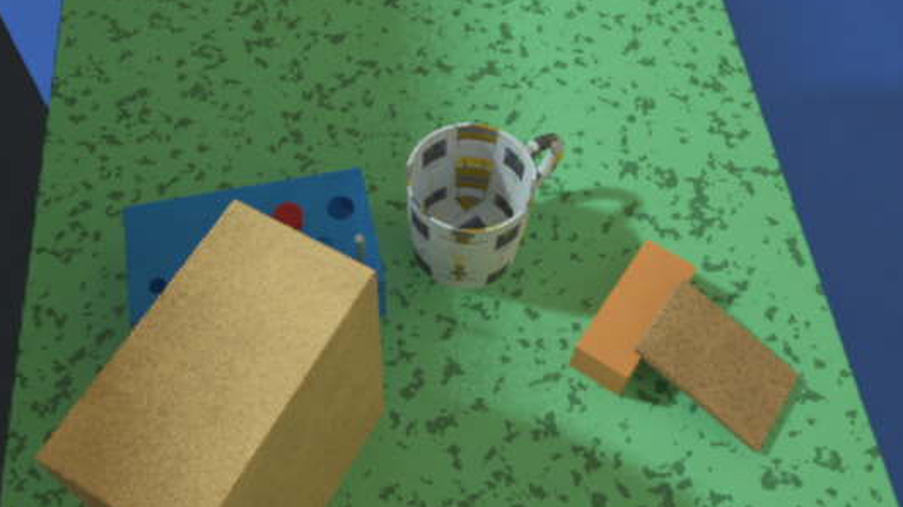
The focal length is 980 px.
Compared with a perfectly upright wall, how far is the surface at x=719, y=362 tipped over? 70°
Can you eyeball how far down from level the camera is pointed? 61°
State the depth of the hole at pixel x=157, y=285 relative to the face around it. 0.4 inches
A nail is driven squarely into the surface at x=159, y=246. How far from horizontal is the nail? 90°
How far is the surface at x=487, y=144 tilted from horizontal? 89°
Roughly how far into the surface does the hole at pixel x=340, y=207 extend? 0.5 inches
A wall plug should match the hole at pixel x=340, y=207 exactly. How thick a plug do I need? 0.7 inches
